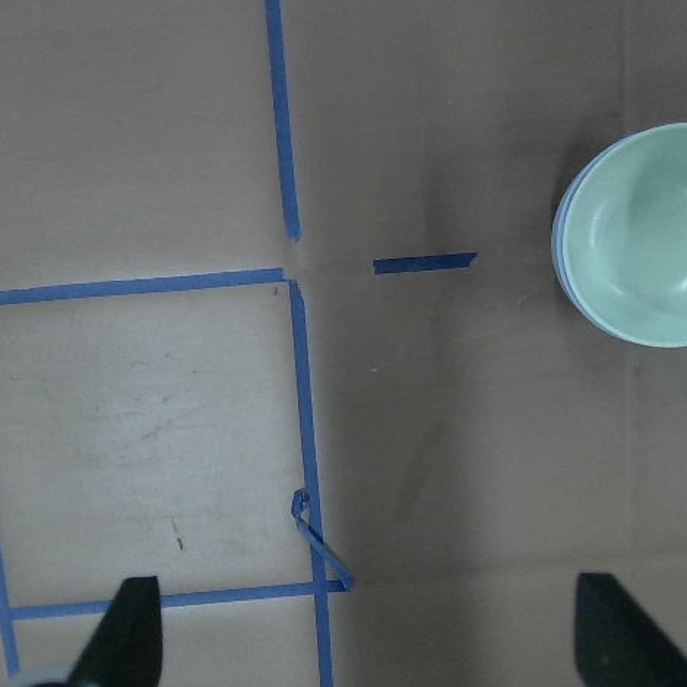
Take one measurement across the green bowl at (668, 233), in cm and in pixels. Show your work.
Physical size ≈ 13.8 cm
Edge pixels: (668, 126), (668, 347)
Size in the image = 347 − 126 = 221 px
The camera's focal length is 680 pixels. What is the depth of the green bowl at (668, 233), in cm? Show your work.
Distance from the camera = focal length × physical size / size in the image = 680 × 13.8 / 221 = 42.5 cm
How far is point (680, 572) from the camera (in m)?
0.522
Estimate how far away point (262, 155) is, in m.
0.467
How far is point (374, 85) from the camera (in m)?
0.462
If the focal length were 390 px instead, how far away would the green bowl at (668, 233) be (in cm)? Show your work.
Distance from the camera = focal length × physical size / size in the image = 390 × 13.8 / 221 = 24.4 cm
